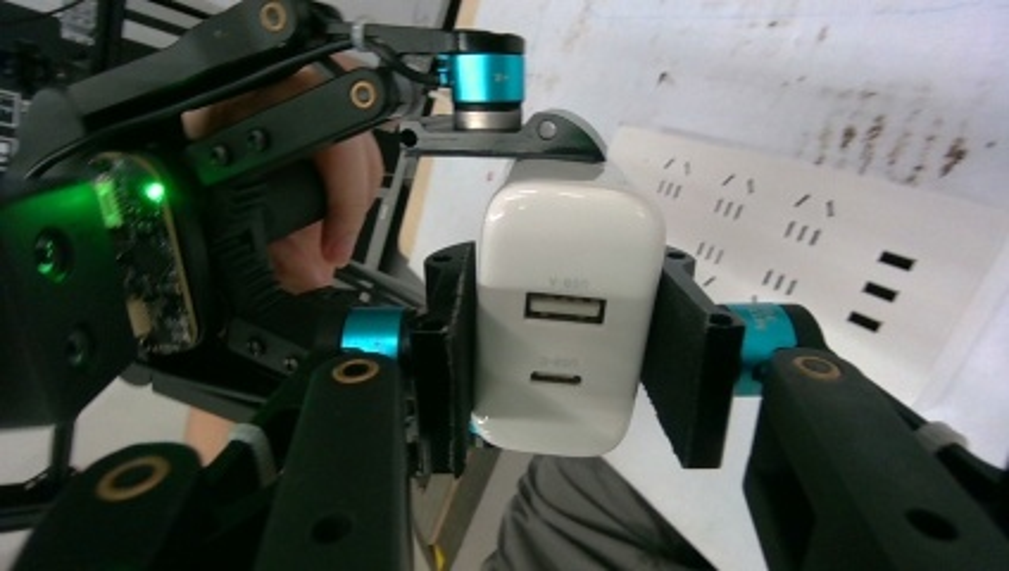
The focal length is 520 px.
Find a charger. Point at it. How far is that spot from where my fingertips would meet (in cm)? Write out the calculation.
Where the fingertips would meet: pixel (544, 315), depth ≈ 11.2 cm
Charger: pixel (572, 286), depth ≈ 9.3 cm
Ahead = object depth − fingertip depth = 9.3 − 11.2 = -1.9 cm
Right of the fingertips ≈ 0.3 cm
Down from the fingertips ≈ -0.6 cm
Distance = √(ahead² + right² + down²) = √((-1.9)² + 0.3² + (-0.6)²) = 2.0 cm
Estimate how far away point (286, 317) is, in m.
0.134
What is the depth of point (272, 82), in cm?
11.9
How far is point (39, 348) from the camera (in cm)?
9.8
